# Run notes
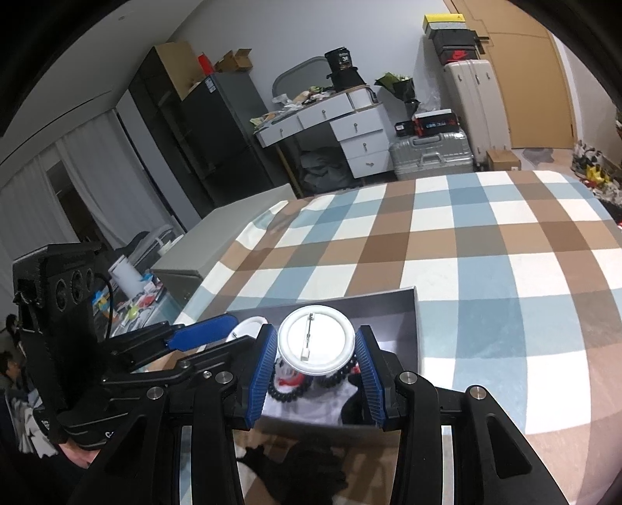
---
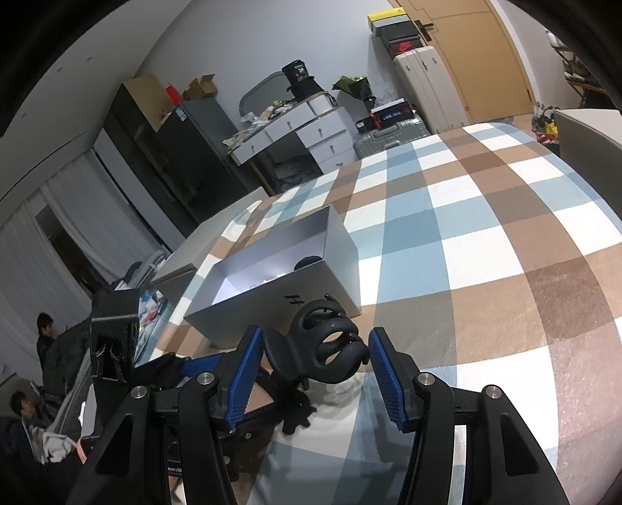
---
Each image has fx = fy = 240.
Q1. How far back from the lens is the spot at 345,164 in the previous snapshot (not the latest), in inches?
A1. 69.8 inches.

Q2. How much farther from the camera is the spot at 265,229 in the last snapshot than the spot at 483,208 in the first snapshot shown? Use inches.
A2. 9.4 inches.

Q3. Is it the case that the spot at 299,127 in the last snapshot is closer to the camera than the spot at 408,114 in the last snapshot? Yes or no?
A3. No.

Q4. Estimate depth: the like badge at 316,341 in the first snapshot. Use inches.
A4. 4.9 inches.

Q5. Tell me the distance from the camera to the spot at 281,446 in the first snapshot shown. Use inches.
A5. 6.3 inches.

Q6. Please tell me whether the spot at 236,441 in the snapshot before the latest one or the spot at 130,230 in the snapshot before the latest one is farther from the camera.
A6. The spot at 130,230 in the snapshot before the latest one.

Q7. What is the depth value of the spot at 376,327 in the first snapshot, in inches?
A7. 7.5 inches.

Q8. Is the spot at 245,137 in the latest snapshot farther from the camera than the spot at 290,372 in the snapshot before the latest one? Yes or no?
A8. Yes.

